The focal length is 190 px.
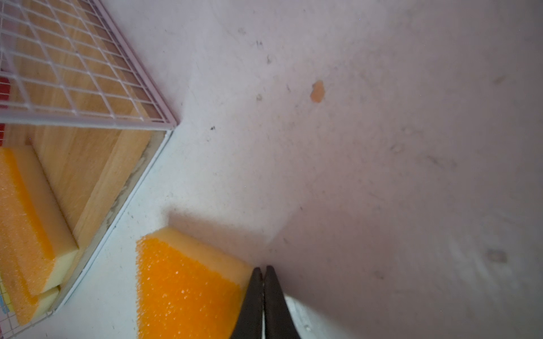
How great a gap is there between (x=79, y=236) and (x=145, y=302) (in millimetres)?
99

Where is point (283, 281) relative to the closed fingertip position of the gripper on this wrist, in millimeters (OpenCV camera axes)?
(12, 2, 0)

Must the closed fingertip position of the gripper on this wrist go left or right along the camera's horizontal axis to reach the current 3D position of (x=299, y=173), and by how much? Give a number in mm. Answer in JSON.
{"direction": "right", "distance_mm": 18}

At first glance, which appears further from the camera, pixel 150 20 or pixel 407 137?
pixel 150 20

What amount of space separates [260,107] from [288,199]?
43 millimetres

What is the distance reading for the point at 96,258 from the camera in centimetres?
18.2

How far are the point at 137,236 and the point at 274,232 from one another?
117mm

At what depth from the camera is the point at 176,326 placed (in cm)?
10.5

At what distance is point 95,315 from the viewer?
19.7 centimetres

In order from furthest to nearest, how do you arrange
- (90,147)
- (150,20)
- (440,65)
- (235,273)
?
1. (90,147)
2. (150,20)
3. (235,273)
4. (440,65)

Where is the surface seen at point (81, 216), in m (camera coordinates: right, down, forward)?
(-0.149, 0.037, 0.158)

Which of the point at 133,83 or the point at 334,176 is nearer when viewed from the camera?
the point at 334,176

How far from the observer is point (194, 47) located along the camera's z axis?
4.04 inches

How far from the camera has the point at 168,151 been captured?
0.121m

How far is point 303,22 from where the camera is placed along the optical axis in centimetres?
7.7

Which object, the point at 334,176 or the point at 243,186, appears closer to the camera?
the point at 334,176

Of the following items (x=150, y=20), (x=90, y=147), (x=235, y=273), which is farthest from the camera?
(x=90, y=147)

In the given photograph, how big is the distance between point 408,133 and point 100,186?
18.3 centimetres

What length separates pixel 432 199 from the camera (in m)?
0.065

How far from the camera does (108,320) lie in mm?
185

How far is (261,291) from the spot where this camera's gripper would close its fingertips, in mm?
18

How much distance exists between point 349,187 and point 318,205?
15mm

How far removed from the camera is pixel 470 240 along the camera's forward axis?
0.202 feet

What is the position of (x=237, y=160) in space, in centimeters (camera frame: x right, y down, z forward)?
(-1.2, -0.4, 9.8)

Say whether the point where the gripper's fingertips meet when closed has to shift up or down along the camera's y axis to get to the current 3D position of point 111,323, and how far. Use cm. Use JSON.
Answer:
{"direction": "down", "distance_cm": 8.9}

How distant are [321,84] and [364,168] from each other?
0.035m

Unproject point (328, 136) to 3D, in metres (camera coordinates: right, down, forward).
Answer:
(0.027, -0.013, 0.078)
